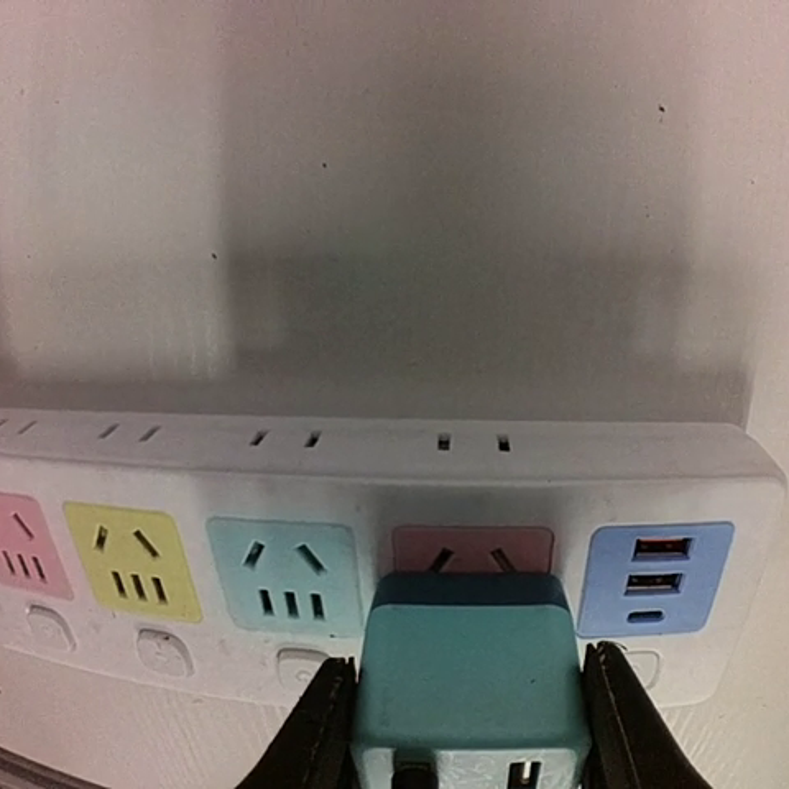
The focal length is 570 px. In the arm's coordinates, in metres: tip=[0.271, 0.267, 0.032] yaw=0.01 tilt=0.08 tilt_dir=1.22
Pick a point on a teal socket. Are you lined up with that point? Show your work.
Teal socket: at (283, 576)
Going straight down, the gripper lands at: (464, 683)
Offset right in the image ≈ -0.036 m
Offset up in the image ≈ 0.011 m
Image right, in the arm's axes = (cos(yaw), sin(yaw)) = (cos(0.01), sin(0.01)) = (1.000, 0.010)
Image up, in the arm's axes = (-sin(yaw), cos(yaw)) = (-0.010, 1.000)
Move = offset right * image right + offset up * image up = -0.036 * (1.000, 0.010) + 0.011 * (-0.010, 1.000) = (-0.036, 0.011) m
Goal = tip + move = (0.271, 0.267) + (-0.036, 0.011) = (0.235, 0.278) m
Length of the move = sqrt((-0.036)^2 + 0.011^2) = 0.038 m
Lined up (within 0.02 m)? 0.038 >= 0.02, so no
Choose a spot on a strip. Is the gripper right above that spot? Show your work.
Strip: at (365, 469)
Going straight down, the gripper lands at: (464, 683)
Offset right in the image ≈ -0.017 m
Offset up in the image ≈ 0.034 m
Image right, in the arm's axes = (cos(yaw), sin(yaw)) = (cos(0.01), sin(0.01)) = (1.000, 0.010)
Image up, in the arm's axes = (-sin(yaw), cos(yaw)) = (-0.010, 1.000)
Move = offset right * image right + offset up * image up = -0.017 * (1.000, 0.010) + 0.034 * (-0.010, 1.000) = (-0.017, 0.034) m
Goal = tip + move = (0.271, 0.267) + (-0.017, 0.034) = (0.254, 0.301) m
Length of the move = sqrt((-0.017)^2 + 0.034^2) = 0.038 m
Lined up (within 0.02 m)? 0.038 >= 0.02, so no
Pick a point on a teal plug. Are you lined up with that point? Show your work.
Teal plug: at (469, 656)
Going straight down, the gripper lands at: (464, 683)
Offset right in the image ≈ 0.000 m
Offset up in the image ≈ 0.010 m
Image right, in the arm's axes = (cos(yaw), sin(yaw)) = (cos(0.01), sin(0.01)) = (1.000, 0.010)
Image up, in the arm's axes = (-sin(yaw), cos(yaw)) = (-0.010, 1.000)
Move = offset right * image right + offset up * image up = 0.000 * (1.000, 0.010) + 0.010 * (-0.010, 1.000) = (0.000, 0.010) m
Goal = tip + move = (0.271, 0.267) + (0.000, 0.010) = (0.271, 0.277) m
Length of the move = sqrt(0.000^2 + 0.010^2) = 0.010 m
Lined up (within 0.02 m)? 0.010 < 0.02, so yes
